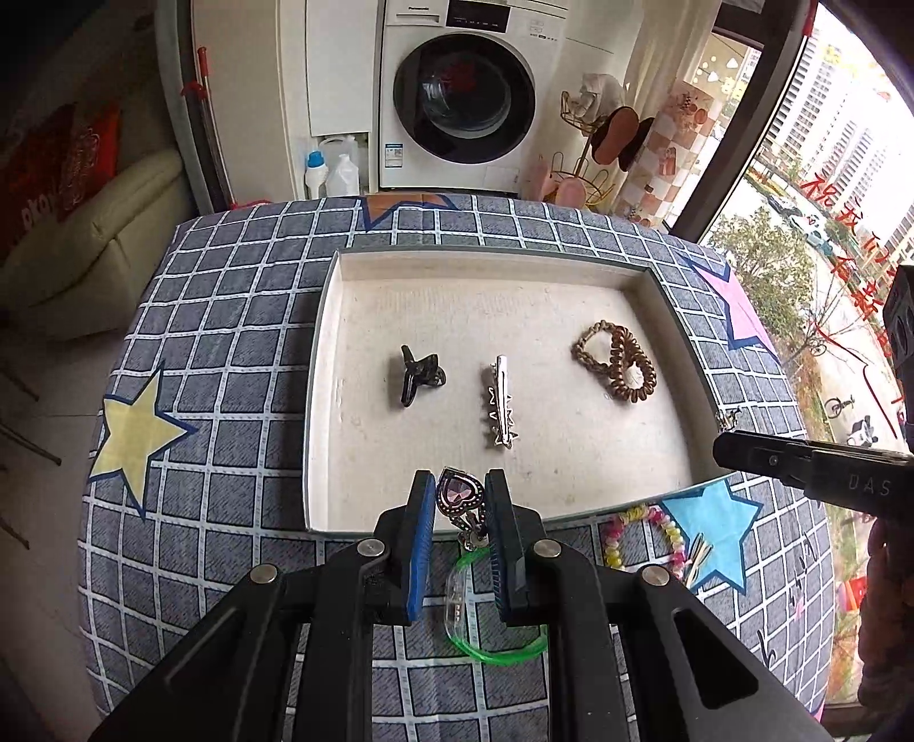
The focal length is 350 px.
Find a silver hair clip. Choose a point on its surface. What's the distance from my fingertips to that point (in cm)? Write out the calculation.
Where the fingertips would meet: at (460, 482), depth ≈ 13.1 cm
Silver hair clip: at (500, 400), depth ≈ 22.9 cm
Ahead = object depth − fingertip depth = 22.9 − 13.1 = 9.8 cm
Right of the fingertips ≈ 2.6 cm
Down from the fingertips ≈ -2.8 cm
Total distance = √(ahead² + right² + down²) = √(9.8² + 2.6² + (-2.8)²) = 10.5 cm
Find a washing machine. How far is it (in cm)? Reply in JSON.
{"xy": [490, 91], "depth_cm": 80.6}
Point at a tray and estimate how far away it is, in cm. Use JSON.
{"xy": [588, 452], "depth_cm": 22.7}
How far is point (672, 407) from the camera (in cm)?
25.5
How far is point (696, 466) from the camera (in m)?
0.233
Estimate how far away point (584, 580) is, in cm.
6.2
